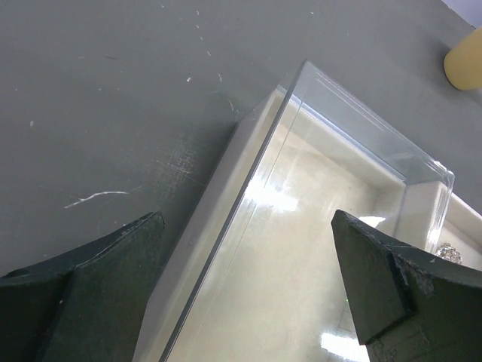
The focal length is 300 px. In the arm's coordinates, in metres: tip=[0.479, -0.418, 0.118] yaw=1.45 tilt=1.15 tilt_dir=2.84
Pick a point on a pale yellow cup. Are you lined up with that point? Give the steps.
Pale yellow cup: at (462, 63)
Where the gripper would land if lowered vertically: (204, 232)
Offset right in the picture ≈ 0.333 m
Offset up in the picture ≈ 0.225 m
Picture right, in the arm's axes = (cos(yaw), sin(yaw)) = (cos(1.45), sin(1.45)) = (0.121, 0.993)
Picture up, in the arm's axes = (-sin(yaw), cos(yaw)) = (-0.993, 0.121)
Move = offset right × picture right + offset up × picture up = 0.333 × (0.121, 0.993) + 0.225 × (-0.993, 0.121) = (-0.183, 0.358) m
Goal = tip + move = (0.479, -0.418) + (-0.183, 0.358) = (0.296, -0.060) m
Distance to move = √((-0.183)² + 0.358²) = 0.402 m
Lined up (within 0.02 m)? 0.402 ≥ 0.02, so no
